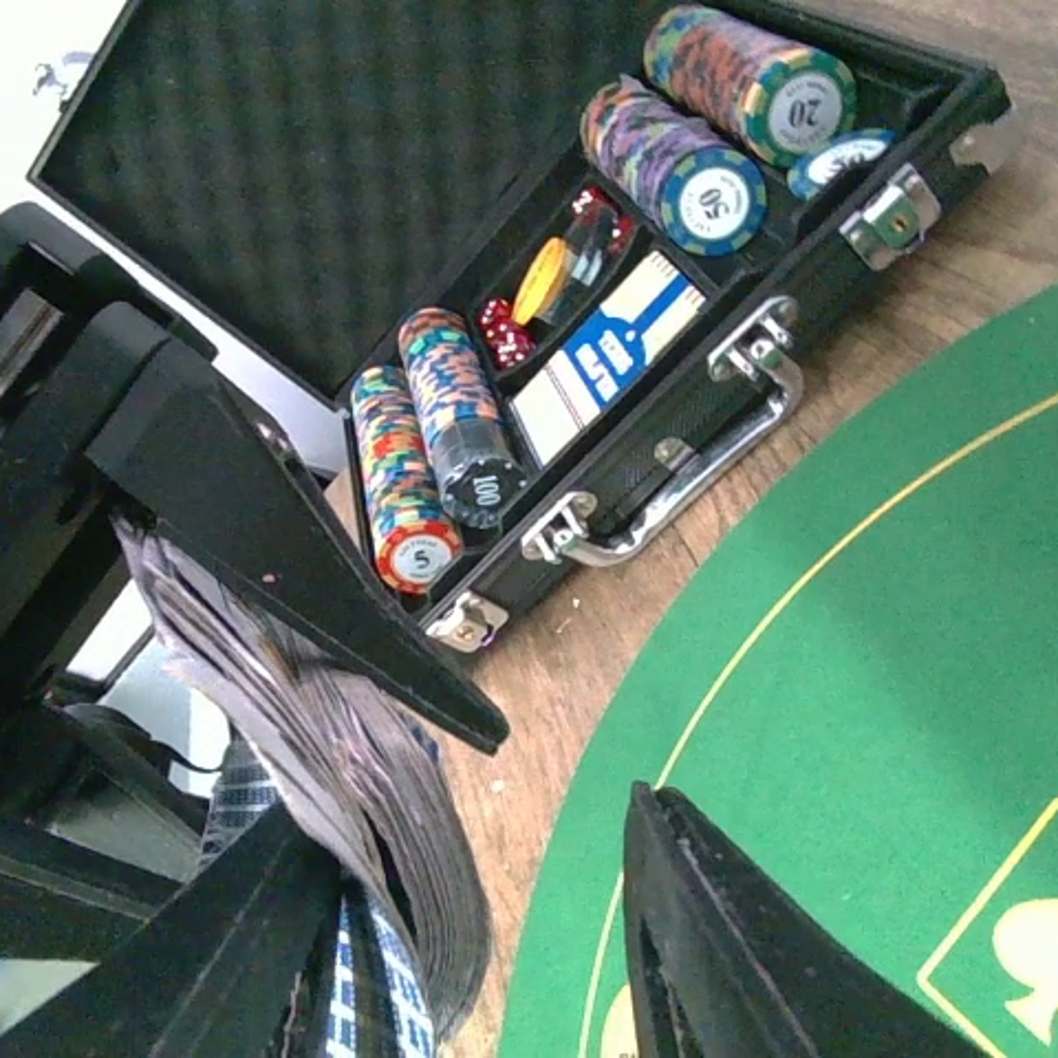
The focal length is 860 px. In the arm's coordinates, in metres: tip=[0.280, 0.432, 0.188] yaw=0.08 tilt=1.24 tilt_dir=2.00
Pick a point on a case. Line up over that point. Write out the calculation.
Case: pixel (329, 166)
Where the gripper would land: (1021, 1020)
Offset right in the picture ≈ -0.160 m
Offset up in the picture ≈ 0.401 m
Picture right, in the arm's axes = (cos(yaw), sin(yaw)) = (cos(0.08), sin(0.08)) = (0.997, 0.080)
Picture up, in the arm's axes = (-sin(yaw), cos(yaw)) = (-0.080, 0.997)
Move = offset right × picture right + offset up × picture up = -0.160 × (0.997, 0.080) + 0.401 × (-0.080, 0.997) = (-0.192, 0.387) m
Target = tip + move = (0.280, 0.432) + (-0.192, 0.387) = (0.088, 0.819) m
Length of the move = √((-0.192)² + 0.387²) = 0.432 m
Lined up before the move (within 0.02 m)? 0.432 ≥ 0.02, so no
